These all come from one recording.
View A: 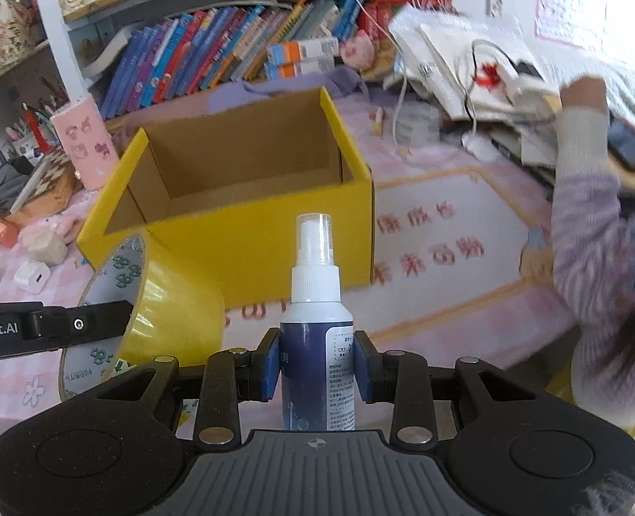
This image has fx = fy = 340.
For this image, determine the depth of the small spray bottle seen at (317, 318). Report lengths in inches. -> 4.7 in
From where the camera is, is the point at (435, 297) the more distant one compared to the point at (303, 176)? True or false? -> False
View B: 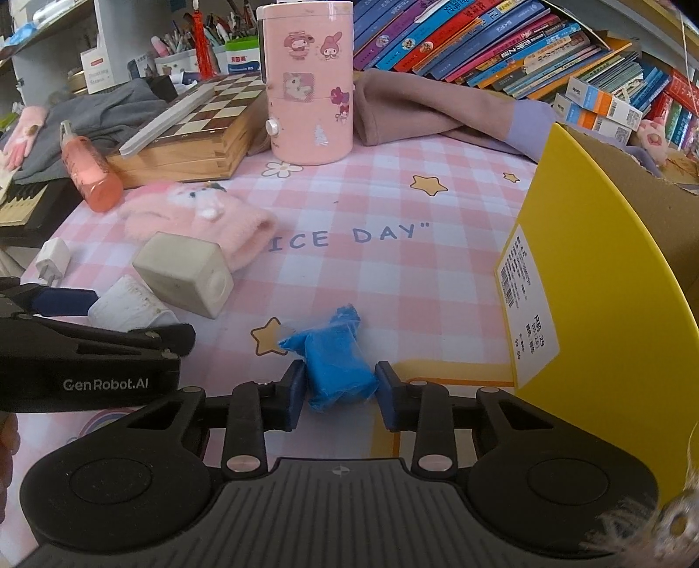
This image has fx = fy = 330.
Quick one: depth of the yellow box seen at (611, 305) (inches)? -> 3.4 in
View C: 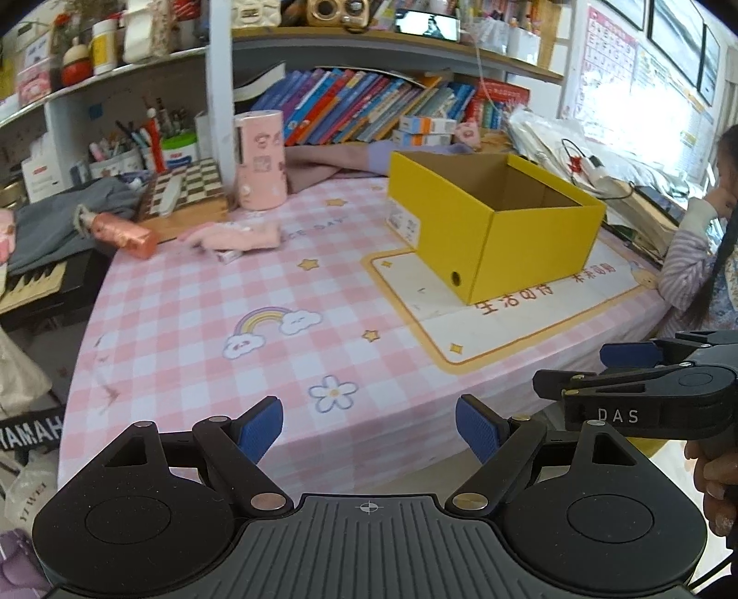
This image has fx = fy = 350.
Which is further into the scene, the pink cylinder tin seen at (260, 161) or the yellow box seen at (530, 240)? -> The pink cylinder tin
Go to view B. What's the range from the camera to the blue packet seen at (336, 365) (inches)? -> 5.0 in
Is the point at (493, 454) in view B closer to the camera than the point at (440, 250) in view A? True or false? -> True
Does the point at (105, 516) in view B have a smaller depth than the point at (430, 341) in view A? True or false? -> True
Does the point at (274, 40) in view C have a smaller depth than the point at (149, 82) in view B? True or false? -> False
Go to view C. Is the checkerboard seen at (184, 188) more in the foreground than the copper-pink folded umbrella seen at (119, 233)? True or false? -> False
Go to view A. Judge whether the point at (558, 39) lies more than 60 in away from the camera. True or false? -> False
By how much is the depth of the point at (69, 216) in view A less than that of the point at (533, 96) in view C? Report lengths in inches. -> 17.0 in
